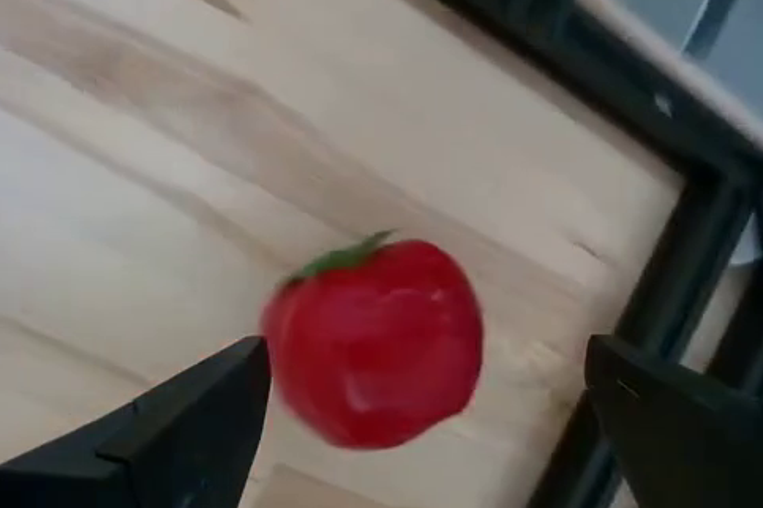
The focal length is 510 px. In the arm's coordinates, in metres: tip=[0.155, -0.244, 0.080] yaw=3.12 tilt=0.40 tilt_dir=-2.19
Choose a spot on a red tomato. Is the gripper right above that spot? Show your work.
Red tomato: at (372, 324)
Where the gripper would land: (392, 341)
Gap right in the image ≈ -0.005 m
Gap up in the image ≈ 0.005 m
Image right, in the arm's axes = (cos(yaw), sin(yaw)) = (cos(3.12), sin(3.12)) = (-1.000, 0.022)
Image up, in the arm's axes = (-sin(yaw), cos(yaw)) = (-0.022, -1.000)
Move = gap right * image right + gap up * image up = -0.005 * (-1.000, 0.022) + 0.005 * (-0.022, -1.000) = (0.005, -0.005) m
Goal = tip + move = (0.155, -0.244) + (0.005, -0.005) = (0.160, -0.249) m
Length of the move = sqrt(0.005^2 + (-0.005)^2) = 0.007 m
Lined up (within 0.02 m)? 0.007 < 0.02, so yes
